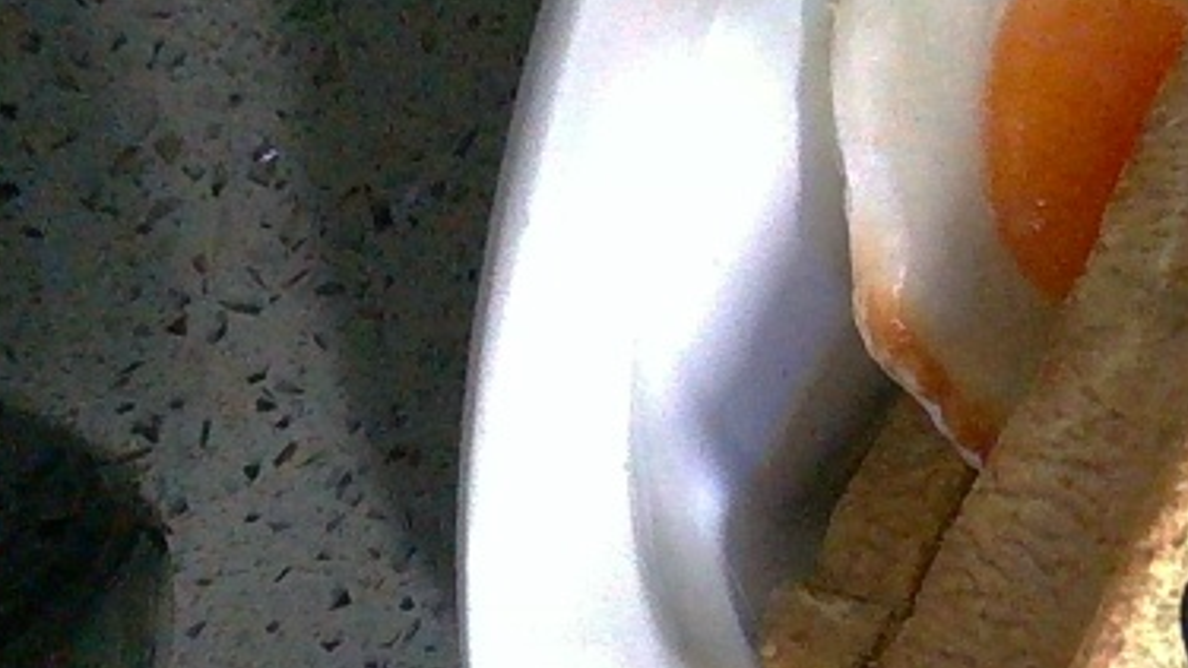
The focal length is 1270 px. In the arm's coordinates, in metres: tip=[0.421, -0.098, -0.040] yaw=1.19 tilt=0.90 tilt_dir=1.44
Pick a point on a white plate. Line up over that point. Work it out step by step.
White plate: at (670, 375)
Spot straight below the gripper: (408, 462)
Offset right in the picture ~ 0.032 m
Offset up in the picture ~ 0.002 m
Picture right, in the arm's axes = (cos(yaw), sin(yaw)) = (cos(1.19), sin(1.19)) = (0.372, 0.928)
Picture up, in the arm's axes = (-sin(yaw), cos(yaw)) = (-0.928, 0.372)
Move = offset right * picture right + offset up * picture up = 0.032 * (0.372, 0.928) + 0.002 * (-0.928, 0.372) = (0.010, 0.030) m
New position = tip + move = (0.421, -0.098) + (0.010, 0.030) = (0.431, -0.068) m
Length of the move = sqrt(0.010**2 + 0.030**2) = 0.032 m
Already lined up (within 0.02 m)? 0.032 >= 0.02, so no
